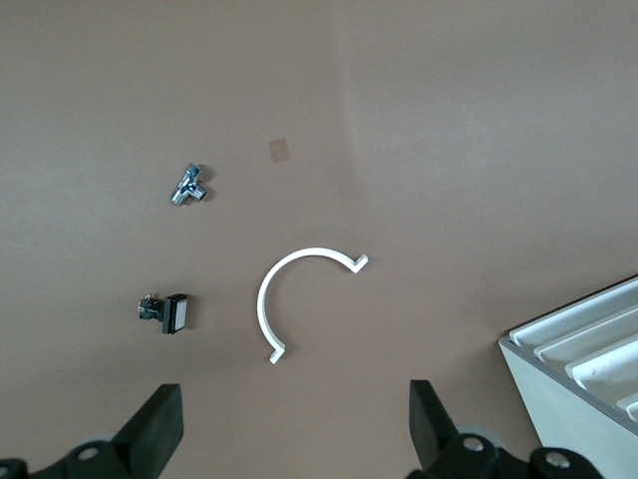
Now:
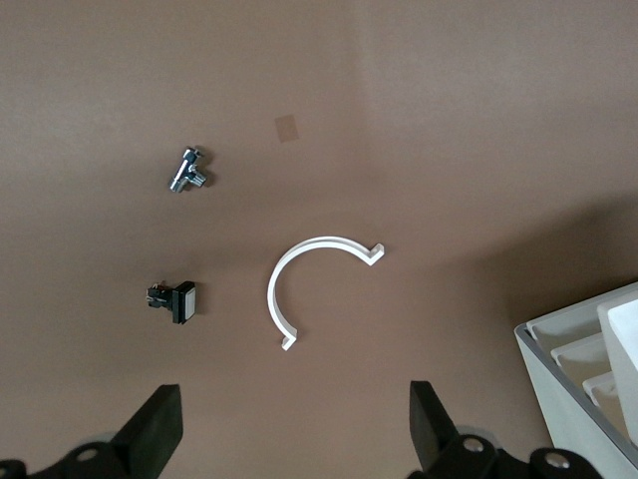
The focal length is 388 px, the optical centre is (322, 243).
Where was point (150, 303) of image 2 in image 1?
[141, 315]
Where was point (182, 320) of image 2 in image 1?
[172, 330]
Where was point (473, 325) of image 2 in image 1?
[457, 337]
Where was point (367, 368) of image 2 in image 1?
[356, 386]
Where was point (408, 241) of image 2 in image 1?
[390, 252]
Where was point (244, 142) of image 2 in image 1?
[241, 161]
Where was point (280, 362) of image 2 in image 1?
[269, 377]
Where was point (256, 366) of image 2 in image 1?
[244, 386]
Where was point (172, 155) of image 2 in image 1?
[176, 171]
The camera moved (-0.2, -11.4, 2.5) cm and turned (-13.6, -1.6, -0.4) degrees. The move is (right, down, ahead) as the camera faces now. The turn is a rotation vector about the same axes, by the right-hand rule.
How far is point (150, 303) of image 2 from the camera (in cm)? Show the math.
Match in image 1: (141, 315)
Lens distortion: small
Without the rotation = (141, 315) rotated by (13.6, 1.6, 0.4) degrees = (156, 221)
Parallax in y = 221 - 303 = -82 px
Pixels from centre = 221 - 243 = -22 px
Depth = (focal length × move down - pixels from centre × move ahead) / parallax = (388 × (-11.4) - (-22) × 2.5) / (-82) = (-4423.2 - (-55)) / (-82) = -4368.2 / (-82) = 53.3 cm
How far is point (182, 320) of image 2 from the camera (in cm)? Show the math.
Match in image 1: (172, 330)
Lens distortion: small
Without the rotation = (172, 330) rotated by (13.6, 1.6, 0.4) degrees = (187, 235)
Parallax in y = 235 - 320 = -85 px
Pixels from centre = 235 - 243 = -8 px
Depth = (focal length × move down - pixels from centre × move ahead) / parallax = (388 × (-11.4) - (-8) × 2.5) / (-85) = (-4423.2 - (-20)) / (-85) = -4403.2 / (-85) = 51.8 cm
